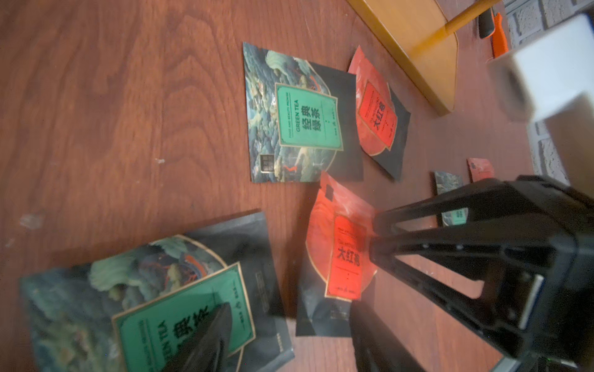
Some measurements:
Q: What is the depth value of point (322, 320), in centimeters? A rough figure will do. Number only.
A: 13
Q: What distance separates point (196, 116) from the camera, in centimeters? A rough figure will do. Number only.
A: 11
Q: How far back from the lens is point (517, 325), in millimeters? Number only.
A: 95
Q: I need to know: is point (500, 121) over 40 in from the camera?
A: No
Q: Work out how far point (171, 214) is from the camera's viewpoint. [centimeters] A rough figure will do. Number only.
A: 10
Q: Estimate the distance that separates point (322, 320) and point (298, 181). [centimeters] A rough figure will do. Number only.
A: 8
